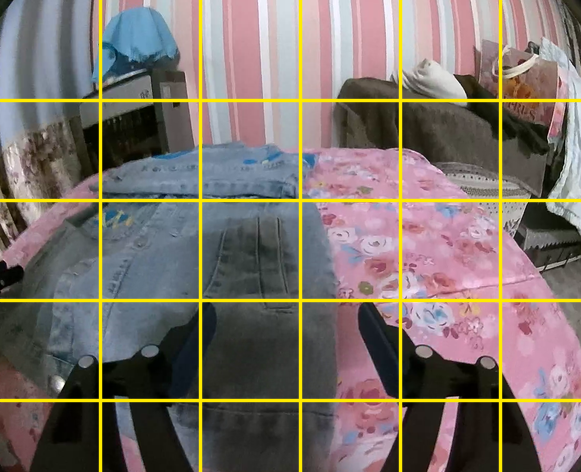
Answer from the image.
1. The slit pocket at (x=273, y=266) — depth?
Roughly 186 millimeters.
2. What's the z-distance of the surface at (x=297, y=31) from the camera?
Roughly 712 millimeters.
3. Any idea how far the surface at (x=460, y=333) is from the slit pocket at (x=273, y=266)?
Roughly 162 millimeters.
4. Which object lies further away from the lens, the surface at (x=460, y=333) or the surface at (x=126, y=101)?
The surface at (x=126, y=101).
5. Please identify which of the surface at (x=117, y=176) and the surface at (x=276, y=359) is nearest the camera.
The surface at (x=276, y=359).
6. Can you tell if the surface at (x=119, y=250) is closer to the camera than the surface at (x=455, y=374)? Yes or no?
No.
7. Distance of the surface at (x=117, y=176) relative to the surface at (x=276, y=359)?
Roughly 450 millimeters.
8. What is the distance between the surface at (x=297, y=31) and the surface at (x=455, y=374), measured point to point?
Roughly 1087 millimeters.
